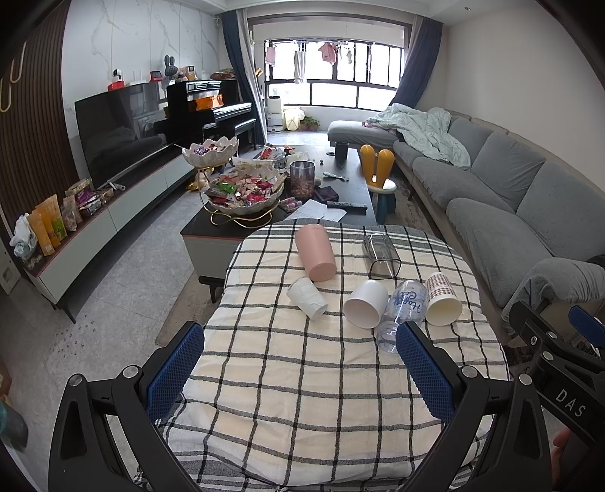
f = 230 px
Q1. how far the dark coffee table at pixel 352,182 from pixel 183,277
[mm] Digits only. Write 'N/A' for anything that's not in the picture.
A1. 1015

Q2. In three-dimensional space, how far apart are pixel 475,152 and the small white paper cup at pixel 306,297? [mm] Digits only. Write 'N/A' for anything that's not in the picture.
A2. 2121

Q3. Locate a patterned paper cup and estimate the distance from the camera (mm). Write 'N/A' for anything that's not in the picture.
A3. 441,299, 343 millimetres

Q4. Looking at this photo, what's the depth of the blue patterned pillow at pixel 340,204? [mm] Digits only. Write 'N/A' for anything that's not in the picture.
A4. N/A

